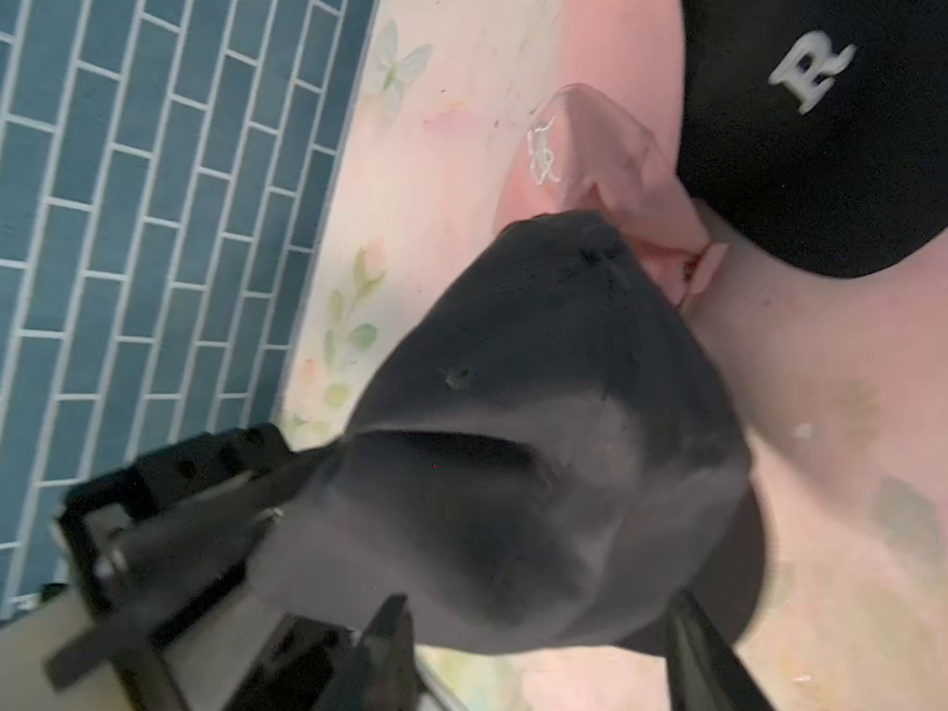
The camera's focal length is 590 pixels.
(1) Could the gripper sweep through the whole right half of the photo and hit the black cap @ (868, 76)?
A: no
B: yes
Solution: B
(2) From the camera's view, does putting your hand on the right side of the black cap @ (868, 76) and pushing move the black cap @ (868, 76) toward the pink cap @ (600, 145)?
A: no
B: yes
Solution: B
